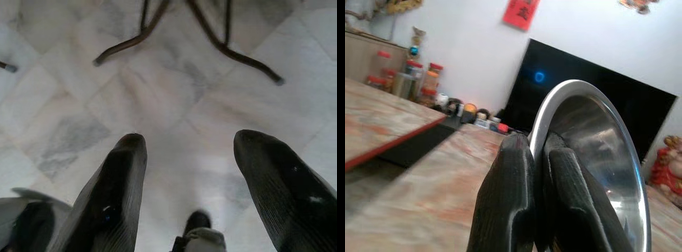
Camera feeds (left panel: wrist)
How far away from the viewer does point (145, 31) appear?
1.868 ft

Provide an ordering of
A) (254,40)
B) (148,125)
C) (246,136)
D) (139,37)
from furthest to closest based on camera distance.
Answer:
(254,40)
(148,125)
(139,37)
(246,136)

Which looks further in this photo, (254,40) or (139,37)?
(254,40)

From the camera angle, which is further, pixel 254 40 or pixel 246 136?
pixel 254 40

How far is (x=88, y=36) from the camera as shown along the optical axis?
0.82 metres

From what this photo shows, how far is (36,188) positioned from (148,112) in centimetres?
42.9

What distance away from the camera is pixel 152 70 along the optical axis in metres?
0.74

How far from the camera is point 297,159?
68 mm

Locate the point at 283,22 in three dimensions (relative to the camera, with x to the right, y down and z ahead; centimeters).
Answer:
(43.4, -39.0, 81.1)

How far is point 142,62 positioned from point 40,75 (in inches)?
15.43

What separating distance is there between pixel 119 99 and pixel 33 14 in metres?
0.54

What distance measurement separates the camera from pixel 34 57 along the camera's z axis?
0.82 meters

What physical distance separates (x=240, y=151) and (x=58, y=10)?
1012 millimetres

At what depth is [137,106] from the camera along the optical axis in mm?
706

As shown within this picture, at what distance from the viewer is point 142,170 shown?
0.328ft

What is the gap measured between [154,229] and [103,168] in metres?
0.62

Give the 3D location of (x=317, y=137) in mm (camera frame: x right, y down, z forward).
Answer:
(445, 39, 640)

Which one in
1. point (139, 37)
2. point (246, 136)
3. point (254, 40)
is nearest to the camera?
point (246, 136)

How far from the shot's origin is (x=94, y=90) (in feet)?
2.47

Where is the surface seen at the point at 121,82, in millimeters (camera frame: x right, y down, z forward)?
(-167, -149, 748)

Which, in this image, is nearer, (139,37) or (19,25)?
(139,37)

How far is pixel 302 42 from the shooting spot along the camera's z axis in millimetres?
781

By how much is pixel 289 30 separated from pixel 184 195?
71.8cm
